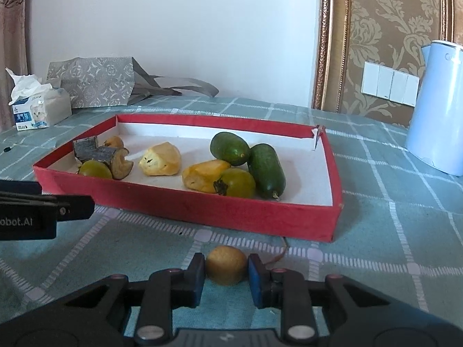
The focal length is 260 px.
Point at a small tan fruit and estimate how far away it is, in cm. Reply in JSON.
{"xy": [225, 263], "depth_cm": 13.5}
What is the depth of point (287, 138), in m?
0.338
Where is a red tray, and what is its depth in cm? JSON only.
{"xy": [311, 171], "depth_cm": 28.9}
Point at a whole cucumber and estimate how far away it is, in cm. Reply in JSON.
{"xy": [263, 163], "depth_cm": 24.2}
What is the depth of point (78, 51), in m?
0.796
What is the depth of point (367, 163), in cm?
33.1
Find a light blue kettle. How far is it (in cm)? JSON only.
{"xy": [435, 143], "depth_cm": 33.3}
